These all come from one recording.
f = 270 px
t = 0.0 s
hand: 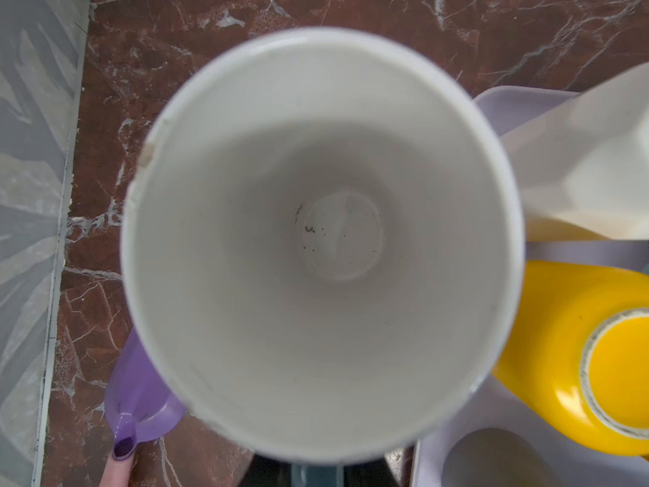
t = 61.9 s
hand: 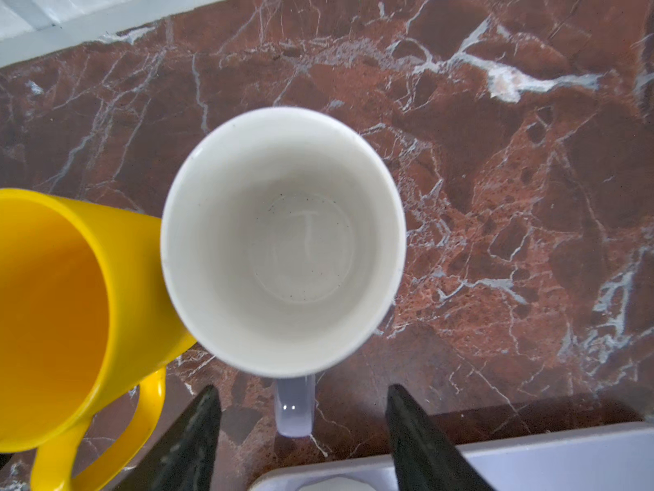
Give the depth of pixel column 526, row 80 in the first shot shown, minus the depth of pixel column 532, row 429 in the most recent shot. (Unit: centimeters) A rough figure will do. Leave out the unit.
4

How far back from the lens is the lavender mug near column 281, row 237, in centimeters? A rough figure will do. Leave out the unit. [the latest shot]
17

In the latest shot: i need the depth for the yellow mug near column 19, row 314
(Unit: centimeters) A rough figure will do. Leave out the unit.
11

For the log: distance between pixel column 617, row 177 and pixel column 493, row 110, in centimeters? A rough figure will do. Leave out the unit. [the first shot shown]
12

